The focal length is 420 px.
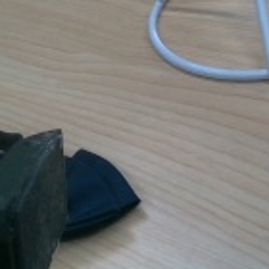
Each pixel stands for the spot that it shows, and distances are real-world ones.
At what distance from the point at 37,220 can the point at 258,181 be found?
0.121 meters

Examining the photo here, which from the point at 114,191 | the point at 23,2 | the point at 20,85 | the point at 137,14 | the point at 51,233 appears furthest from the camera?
the point at 23,2

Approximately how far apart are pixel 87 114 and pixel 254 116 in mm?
90

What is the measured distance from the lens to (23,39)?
0.306 metres

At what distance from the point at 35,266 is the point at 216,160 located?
12.6cm

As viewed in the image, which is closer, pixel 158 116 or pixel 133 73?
pixel 158 116

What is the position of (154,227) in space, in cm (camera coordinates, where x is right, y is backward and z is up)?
(0.9, -17.4, -3.9)

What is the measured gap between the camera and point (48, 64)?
0.276m

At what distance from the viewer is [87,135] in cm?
22.2

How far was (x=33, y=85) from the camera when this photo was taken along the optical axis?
26.4 centimetres

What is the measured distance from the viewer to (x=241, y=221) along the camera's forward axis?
0.166 meters

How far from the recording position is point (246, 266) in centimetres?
15.3

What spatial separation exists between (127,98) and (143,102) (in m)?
0.010

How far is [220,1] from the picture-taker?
27.8cm

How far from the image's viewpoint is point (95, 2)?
0.317m

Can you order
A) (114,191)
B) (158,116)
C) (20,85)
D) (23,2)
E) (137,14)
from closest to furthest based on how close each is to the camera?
(114,191) → (158,116) → (20,85) → (137,14) → (23,2)

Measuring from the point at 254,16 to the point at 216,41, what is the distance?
0.105 feet

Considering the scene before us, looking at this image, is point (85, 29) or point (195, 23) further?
point (85, 29)

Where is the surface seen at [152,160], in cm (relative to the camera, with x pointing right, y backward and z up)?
(0.9, -19.9, -1.2)

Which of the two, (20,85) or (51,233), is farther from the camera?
(20,85)

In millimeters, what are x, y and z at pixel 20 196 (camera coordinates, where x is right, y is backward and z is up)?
(-19, -72, -11)

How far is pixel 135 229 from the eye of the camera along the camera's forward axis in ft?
0.578

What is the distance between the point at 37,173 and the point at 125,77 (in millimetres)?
172
